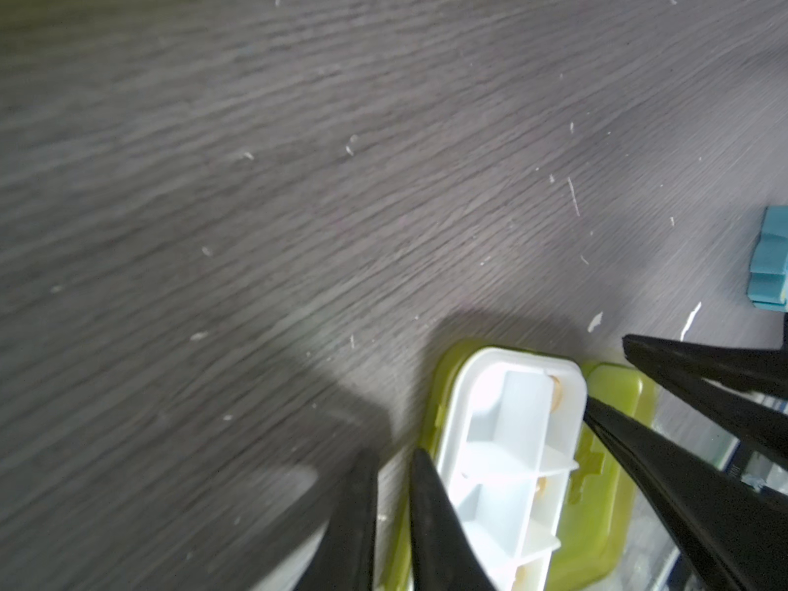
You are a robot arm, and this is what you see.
The blue toy is located 33.6 centimeters from the end effector's fingertips.
